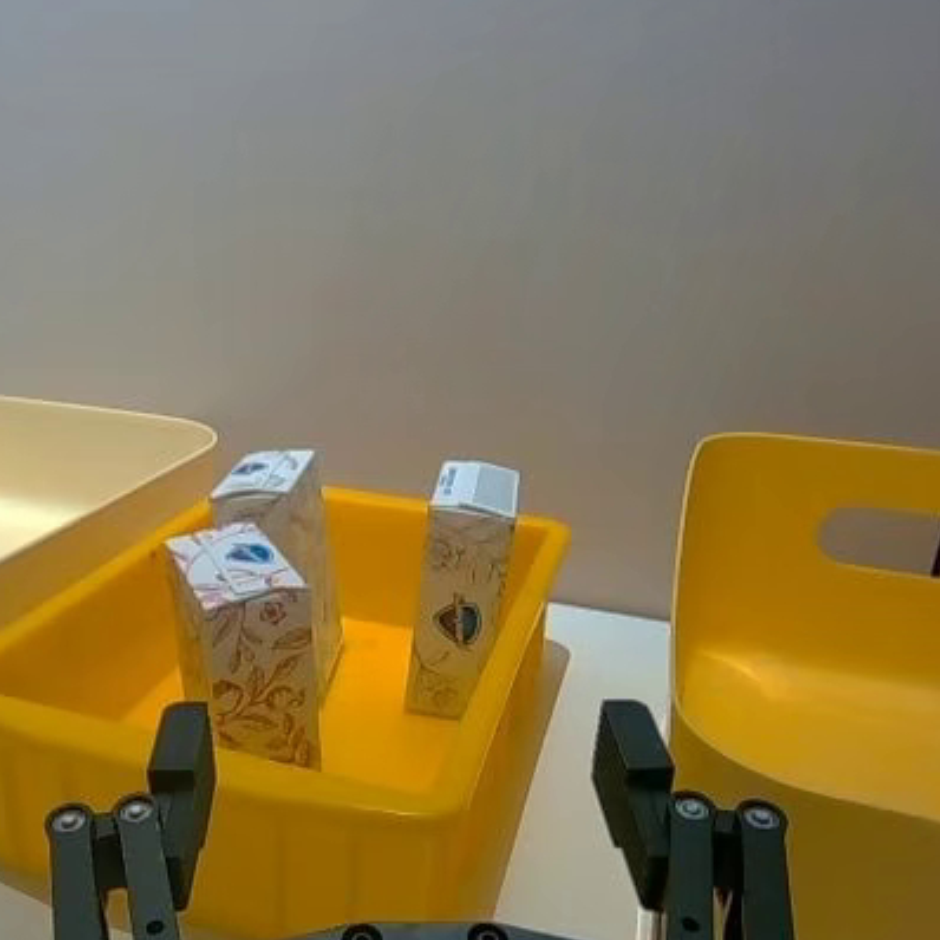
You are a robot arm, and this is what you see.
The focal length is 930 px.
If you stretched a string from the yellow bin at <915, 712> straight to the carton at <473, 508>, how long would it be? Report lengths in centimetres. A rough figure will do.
My estimate is 24cm.

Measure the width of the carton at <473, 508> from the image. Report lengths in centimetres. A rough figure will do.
It's about 3cm across.

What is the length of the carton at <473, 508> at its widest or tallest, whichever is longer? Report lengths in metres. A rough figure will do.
It comes to about 0.11m.

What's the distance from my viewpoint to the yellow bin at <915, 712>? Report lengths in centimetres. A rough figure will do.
43cm or so.

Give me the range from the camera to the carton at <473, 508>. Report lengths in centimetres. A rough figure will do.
I'd estimate 37cm.

